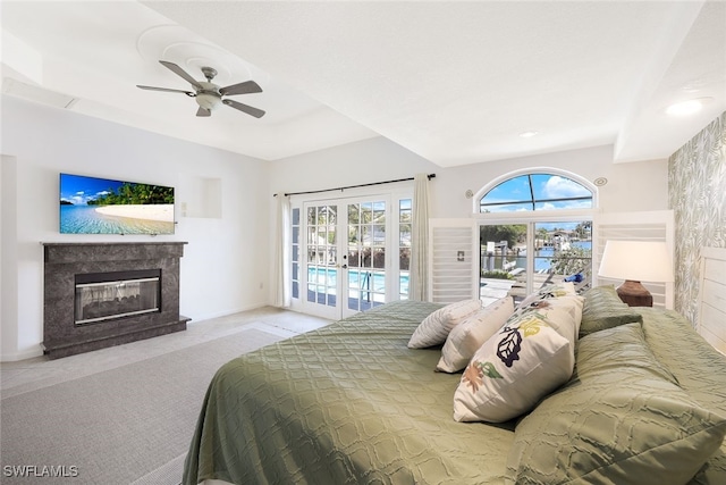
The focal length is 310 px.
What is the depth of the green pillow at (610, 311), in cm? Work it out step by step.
Edges: (579, 332), (642, 317)
Actual span ≈ 29.6 cm
Span in the image = √((642 - 579)² + (332 - 317)²) = 65 px
Depth = focal length · actual span / span in the image = 310 · 29.6 / 65 = 141.2 cm
